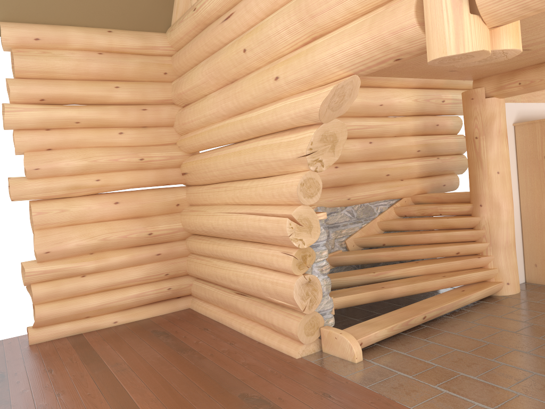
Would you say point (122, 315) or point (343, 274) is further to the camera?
point (122, 315)

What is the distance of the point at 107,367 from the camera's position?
535 cm

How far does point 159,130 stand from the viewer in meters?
7.39

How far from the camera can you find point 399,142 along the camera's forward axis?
7.51 metres

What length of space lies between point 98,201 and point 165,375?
308cm

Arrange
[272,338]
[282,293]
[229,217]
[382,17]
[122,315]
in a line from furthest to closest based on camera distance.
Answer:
[122,315]
[229,217]
[272,338]
[282,293]
[382,17]

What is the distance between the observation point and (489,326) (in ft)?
17.9

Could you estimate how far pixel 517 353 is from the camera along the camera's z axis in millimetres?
4622

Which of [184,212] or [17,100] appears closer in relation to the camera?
[17,100]

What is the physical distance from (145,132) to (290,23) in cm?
353

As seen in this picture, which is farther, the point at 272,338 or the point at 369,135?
the point at 369,135

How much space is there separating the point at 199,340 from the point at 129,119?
3406mm

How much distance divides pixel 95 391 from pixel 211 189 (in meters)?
3.11

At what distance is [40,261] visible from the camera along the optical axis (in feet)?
21.4

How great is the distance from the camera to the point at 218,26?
5.92 meters

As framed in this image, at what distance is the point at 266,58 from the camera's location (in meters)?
5.15

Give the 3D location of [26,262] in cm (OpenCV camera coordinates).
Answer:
(-338, 80, 649)

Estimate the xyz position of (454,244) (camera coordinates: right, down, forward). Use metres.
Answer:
(2.62, 0.57, 6.78)

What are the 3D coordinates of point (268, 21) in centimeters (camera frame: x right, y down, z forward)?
(-4, -189, 486)

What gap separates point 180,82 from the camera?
279 inches

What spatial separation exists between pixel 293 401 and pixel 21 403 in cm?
269

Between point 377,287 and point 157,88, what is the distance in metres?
4.43

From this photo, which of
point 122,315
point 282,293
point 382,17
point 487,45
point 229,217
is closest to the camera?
point 487,45
